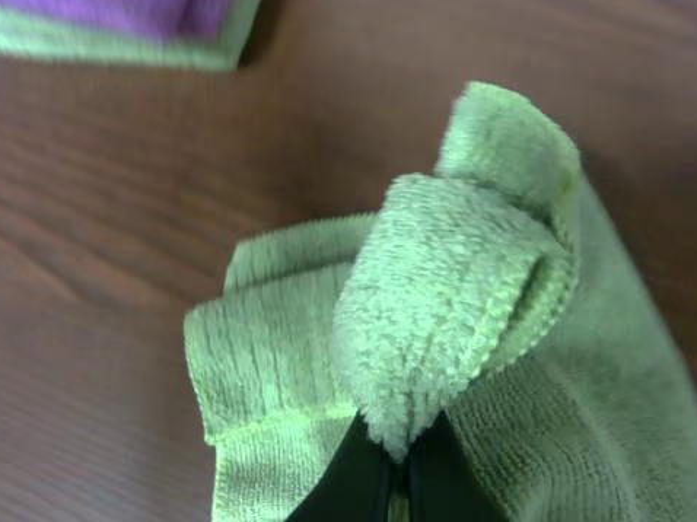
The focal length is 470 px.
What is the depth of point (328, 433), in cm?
17.8
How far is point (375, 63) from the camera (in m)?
0.242
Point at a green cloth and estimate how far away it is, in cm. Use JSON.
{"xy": [559, 385], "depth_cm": 17.2}
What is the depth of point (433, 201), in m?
0.087
